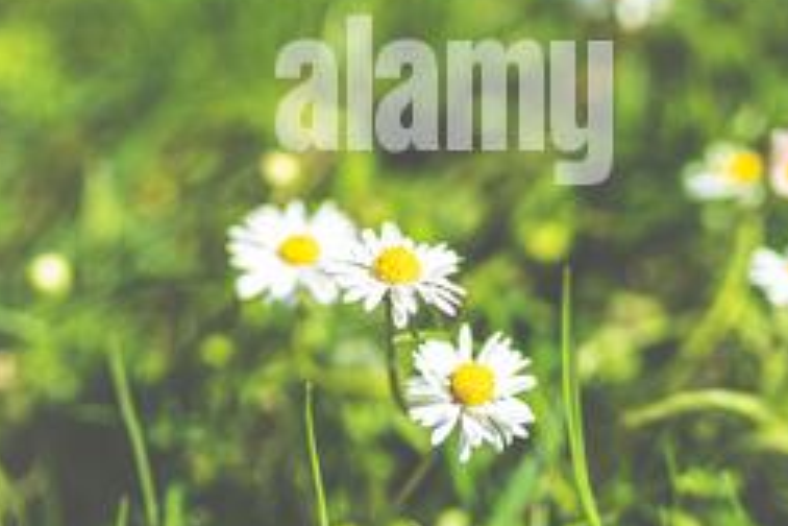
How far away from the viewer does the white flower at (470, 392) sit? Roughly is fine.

430mm

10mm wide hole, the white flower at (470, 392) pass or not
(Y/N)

N

